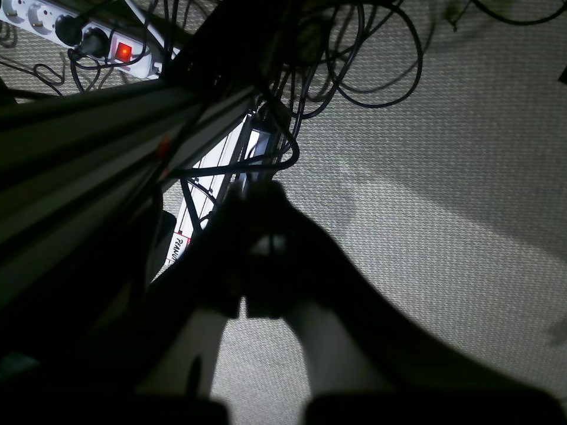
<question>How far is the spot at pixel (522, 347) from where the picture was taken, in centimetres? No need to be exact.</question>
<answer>76 cm.</answer>
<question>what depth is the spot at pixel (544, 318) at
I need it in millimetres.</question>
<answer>714 mm.</answer>
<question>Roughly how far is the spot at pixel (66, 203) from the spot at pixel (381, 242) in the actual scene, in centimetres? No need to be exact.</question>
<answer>62 cm.</answer>
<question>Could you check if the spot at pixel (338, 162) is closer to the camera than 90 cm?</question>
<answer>Yes.</answer>
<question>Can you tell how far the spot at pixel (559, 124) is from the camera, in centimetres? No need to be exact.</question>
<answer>55 cm.</answer>
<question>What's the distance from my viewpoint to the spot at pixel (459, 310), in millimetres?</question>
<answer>727 mm.</answer>
